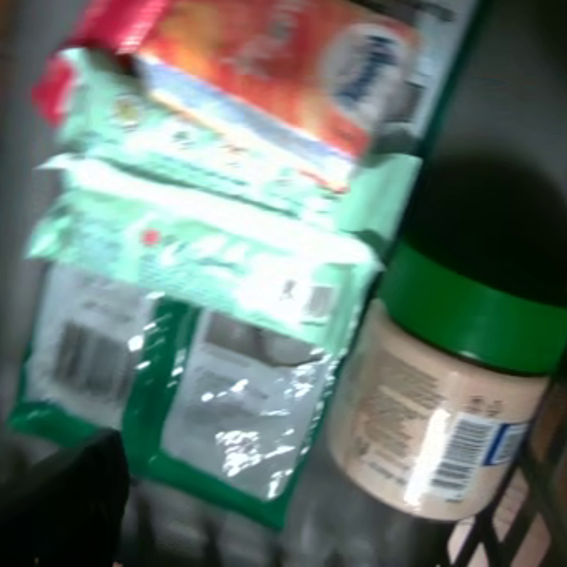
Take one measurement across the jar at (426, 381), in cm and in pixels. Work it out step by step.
Real size ≈ 6.3 cm
Edges: (355, 350), (528, 427)
Size in the image = √((528 - 355)² + (427 - 350)²) = 189 px
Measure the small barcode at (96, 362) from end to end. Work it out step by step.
Real size ≈ 3.7 cm
Edges: (58, 351), (133, 373)
Size in the image = √((133 - 58)² + (373 - 351)²) = 78 px
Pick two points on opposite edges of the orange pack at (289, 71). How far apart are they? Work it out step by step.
Real size ≈ 7.6 cm
Edges: (162, 13), (383, 114)
Size in the image = √((383 - 162)² + (114 - 13)²) = 243 px
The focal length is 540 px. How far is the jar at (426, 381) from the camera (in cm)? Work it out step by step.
Depth = focal length · real size / size in the image = 540 · 6.3 / 189 = 18.0 cm
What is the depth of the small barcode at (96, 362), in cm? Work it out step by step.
Depth = focal length · real size / size in the image = 540 · 3.7 / 78 = 25.6 cm
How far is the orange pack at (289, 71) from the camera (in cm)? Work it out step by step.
Depth = focal length · real size / size in the image = 540 · 7.6 / 243 = 16.9 cm
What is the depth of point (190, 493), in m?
0.257
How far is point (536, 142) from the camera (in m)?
0.201
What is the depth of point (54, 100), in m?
0.209
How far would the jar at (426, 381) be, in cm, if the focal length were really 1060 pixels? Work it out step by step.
Depth = focal length · real size / size in the image = 1060 · 6.3 / 189 = 35.3 cm
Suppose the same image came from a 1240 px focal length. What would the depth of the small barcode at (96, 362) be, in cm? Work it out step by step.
Depth = focal length · real size / size in the image = 1240 · 3.7 / 78 = 58.8 cm
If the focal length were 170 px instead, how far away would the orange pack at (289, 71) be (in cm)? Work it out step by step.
Depth = focal length · real size / size in the image = 170 · 7.6 / 243 = 5.3 cm
